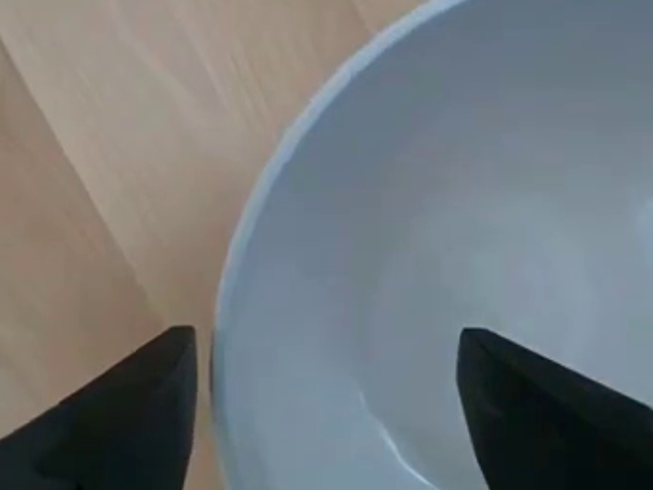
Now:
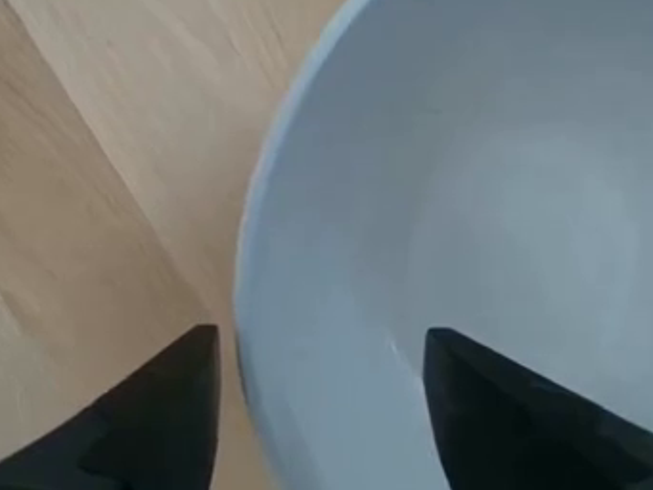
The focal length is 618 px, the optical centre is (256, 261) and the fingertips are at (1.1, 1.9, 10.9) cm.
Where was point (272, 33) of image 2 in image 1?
[257, 86]
